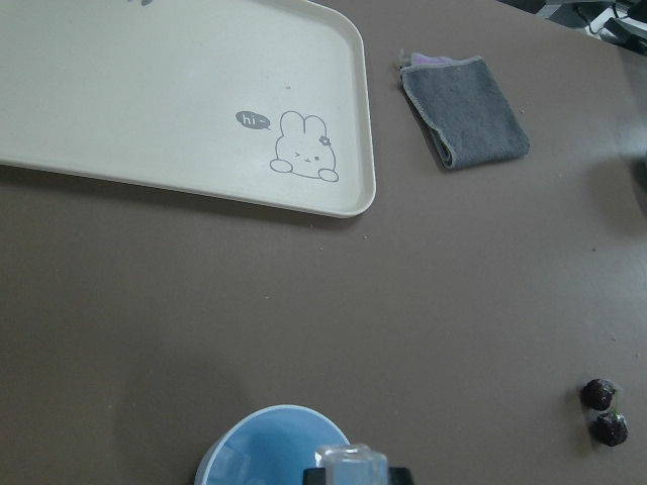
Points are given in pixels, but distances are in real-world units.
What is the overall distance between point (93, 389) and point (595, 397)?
39.2cm

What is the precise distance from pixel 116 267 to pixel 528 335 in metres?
0.340

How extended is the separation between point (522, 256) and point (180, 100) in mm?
336

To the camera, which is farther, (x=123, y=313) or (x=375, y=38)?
(x=375, y=38)

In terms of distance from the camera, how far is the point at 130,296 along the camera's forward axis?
0.295 m

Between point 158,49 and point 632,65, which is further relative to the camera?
point 632,65

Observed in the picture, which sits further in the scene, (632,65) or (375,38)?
(632,65)

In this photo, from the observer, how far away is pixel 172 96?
1.179 feet

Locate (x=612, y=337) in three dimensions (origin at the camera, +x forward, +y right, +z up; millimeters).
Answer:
(459, 282, -91)

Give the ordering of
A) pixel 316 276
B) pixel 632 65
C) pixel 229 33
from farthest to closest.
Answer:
pixel 632 65, pixel 229 33, pixel 316 276

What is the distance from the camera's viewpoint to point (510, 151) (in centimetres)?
48.7

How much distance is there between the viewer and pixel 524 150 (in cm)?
49.8

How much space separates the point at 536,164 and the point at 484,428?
0.296m

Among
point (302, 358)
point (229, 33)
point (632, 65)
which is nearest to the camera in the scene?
point (302, 358)

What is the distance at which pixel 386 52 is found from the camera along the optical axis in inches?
18.99

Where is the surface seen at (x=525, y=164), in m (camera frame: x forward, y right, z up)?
(0.505, 0.216, 0.087)

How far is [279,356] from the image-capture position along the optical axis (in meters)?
0.319

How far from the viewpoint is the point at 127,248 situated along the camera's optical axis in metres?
0.305

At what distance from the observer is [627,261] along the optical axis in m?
0.516

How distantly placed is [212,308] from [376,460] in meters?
0.175

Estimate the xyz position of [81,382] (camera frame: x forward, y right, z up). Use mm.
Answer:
(267, -138, -78)

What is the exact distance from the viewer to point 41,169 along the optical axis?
0.972ft

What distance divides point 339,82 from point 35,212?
0.275 m
